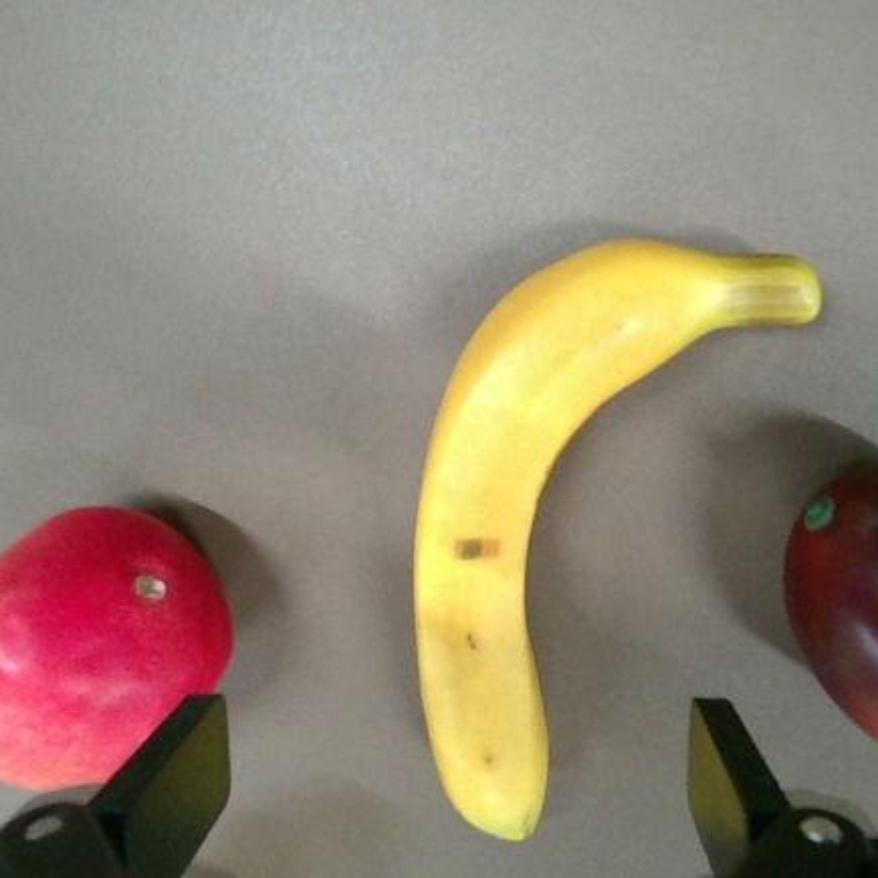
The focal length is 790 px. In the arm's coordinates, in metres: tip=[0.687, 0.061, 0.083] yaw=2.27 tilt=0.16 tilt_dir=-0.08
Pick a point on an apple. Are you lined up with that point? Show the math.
Apple: pixel (93, 626)
Going straight down, the gripper lands at: (489, 638)
Gap right in the picture ≈ -0.099 m
Gap up in the picture ≈ 0.010 m
Picture right, in the arm's axes = (cos(yaw), sin(yaw)) = (cos(2.27), sin(2.27)) = (-0.644, 0.765)
Picture up, in the arm's axes = (-sin(yaw), cos(yaw)) = (-0.765, -0.644)
Move = gap right · picture right + gap up · picture up = -0.099 · (-0.644, 0.765) + 0.010 · (-0.765, -0.644) = (0.056, -0.082) m
New position = tip + move = (0.687, 0.061) + (0.056, -0.082) = (0.743, -0.021) m
Length of the move = √(0.056² + (-0.082)²) = 0.099 m
Lined up (within 0.02 m)? 0.099 ≥ 0.02, so no
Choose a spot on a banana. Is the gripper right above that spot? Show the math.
Banana: pixel (602, 315)
Going straight down, the gripper lands at: (489, 638)
Gap right in the picture ≈ 0.030 m
Gap up in the picture ≈ 0.086 m
Picture right, in the arm's axes = (cos(yaw), sin(yaw)) = (cos(2.27), sin(2.27)) = (-0.644, 0.765)
Picture up, in the arm's axes = (-sin(yaw), cos(yaw)) = (-0.765, -0.644)
Move = gap right · picture right + gap up · picture up = 0.030 · (-0.644, 0.765) + 0.086 · (-0.765, -0.644) = (-0.085, -0.032) m
New position = tip + move = (0.687, 0.061) + (-0.085, -0.032) = (0.602, 0.029) m
Length of the move = √((-0.085)² + (-0.032)²) = 0.091 m
Lined up (within 0.02 m)? 0.091 ≥ 0.02, so no
